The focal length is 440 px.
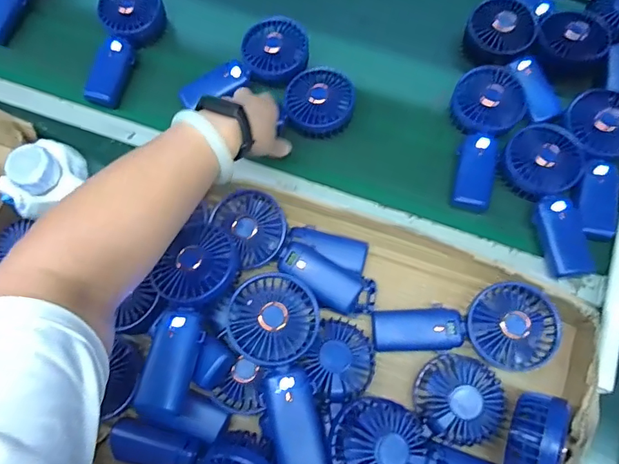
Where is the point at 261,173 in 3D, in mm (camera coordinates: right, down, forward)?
(-60, -72, 549)

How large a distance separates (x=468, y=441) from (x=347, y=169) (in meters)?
0.33

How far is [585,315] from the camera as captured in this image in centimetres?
43.2

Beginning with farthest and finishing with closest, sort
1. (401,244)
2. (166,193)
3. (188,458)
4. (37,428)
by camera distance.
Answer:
1. (401,244)
2. (188,458)
3. (166,193)
4. (37,428)

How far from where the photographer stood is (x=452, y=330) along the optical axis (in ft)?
1.50

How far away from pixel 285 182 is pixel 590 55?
42.3 centimetres

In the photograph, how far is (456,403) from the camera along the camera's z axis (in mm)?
422

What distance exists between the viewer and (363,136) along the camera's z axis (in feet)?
1.87

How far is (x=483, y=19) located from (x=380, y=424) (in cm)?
52.3

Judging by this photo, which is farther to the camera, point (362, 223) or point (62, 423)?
point (362, 223)

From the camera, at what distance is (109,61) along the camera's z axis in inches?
23.25

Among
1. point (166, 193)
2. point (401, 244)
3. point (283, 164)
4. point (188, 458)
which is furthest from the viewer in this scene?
point (283, 164)

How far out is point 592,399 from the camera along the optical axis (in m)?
0.41

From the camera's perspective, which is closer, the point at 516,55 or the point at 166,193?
the point at 166,193

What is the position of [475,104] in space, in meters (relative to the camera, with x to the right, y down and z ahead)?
(0.204, -0.156, 0.550)

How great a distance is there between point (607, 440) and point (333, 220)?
374mm

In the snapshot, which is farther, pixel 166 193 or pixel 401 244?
pixel 401 244

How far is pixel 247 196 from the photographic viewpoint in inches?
19.35

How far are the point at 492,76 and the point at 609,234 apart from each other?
23.0 cm

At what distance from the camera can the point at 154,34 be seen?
621mm

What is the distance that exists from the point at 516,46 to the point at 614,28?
12.4 cm

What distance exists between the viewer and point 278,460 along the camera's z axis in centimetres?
38.0

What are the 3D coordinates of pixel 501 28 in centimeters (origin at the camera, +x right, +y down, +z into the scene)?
(24.8, -26.3, 58.4)
